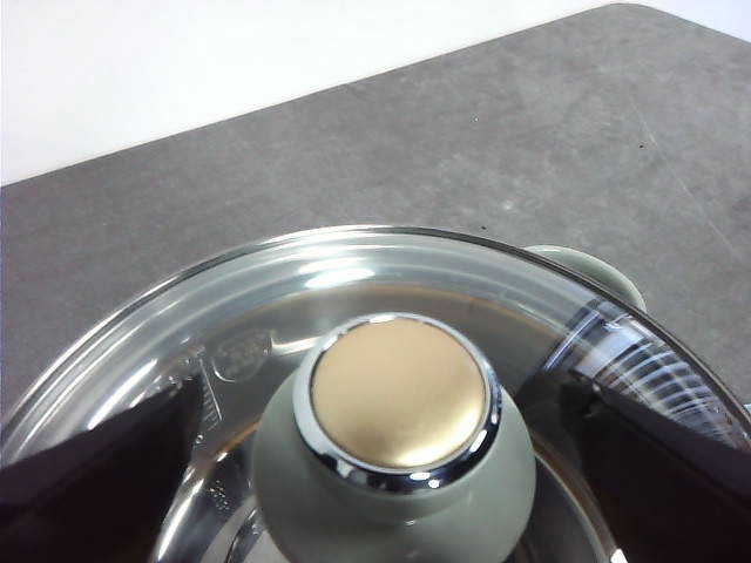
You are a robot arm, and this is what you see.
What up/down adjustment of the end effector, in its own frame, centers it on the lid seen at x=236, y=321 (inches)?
down by 0.9
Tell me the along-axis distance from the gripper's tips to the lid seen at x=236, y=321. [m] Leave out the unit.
0.091
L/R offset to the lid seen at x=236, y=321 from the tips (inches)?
left by 2.5
